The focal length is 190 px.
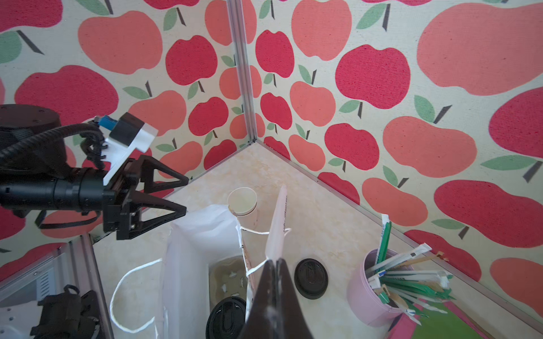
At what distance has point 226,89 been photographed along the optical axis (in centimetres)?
80.2

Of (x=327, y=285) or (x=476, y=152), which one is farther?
(x=327, y=285)

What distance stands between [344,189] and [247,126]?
53.9cm

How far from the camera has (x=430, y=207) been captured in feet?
1.655

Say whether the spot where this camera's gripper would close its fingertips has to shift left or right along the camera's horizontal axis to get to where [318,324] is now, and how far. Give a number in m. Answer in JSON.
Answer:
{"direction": "right", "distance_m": 0.108}

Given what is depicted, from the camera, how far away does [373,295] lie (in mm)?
366

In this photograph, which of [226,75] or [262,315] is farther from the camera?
[226,75]

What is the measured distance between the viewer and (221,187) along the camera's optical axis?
2.516ft

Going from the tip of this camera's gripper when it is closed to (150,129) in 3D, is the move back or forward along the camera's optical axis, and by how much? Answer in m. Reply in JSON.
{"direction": "forward", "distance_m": 0.163}

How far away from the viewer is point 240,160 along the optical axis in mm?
875

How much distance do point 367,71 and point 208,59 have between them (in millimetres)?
539

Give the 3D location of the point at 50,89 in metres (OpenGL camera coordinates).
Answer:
(-0.536, 0.164, -0.456)

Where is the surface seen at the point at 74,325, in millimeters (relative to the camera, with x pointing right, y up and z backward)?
(-407, -310, -389)

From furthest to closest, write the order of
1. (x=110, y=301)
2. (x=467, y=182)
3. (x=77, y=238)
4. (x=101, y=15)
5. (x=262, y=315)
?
(x=77, y=238) → (x=110, y=301) → (x=101, y=15) → (x=467, y=182) → (x=262, y=315)

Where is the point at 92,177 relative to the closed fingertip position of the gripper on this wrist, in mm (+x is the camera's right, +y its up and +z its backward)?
(-244, 33, -160)

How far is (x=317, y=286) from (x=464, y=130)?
1.523 ft

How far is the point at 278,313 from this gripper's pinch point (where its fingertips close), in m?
0.027

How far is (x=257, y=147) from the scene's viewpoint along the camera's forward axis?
93.3 centimetres

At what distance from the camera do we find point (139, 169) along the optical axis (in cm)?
29.6

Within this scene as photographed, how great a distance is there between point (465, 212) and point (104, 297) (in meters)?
0.949

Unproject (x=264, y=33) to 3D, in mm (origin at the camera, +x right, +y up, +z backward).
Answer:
(-31, 417, -652)

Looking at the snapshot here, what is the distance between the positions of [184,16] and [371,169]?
0.722m

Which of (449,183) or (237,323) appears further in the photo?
(449,183)

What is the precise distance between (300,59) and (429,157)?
17.09 inches

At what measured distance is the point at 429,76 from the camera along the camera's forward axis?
1.289 feet

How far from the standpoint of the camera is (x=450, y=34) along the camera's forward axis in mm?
346

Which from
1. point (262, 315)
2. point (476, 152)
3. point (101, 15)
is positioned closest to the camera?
point (262, 315)
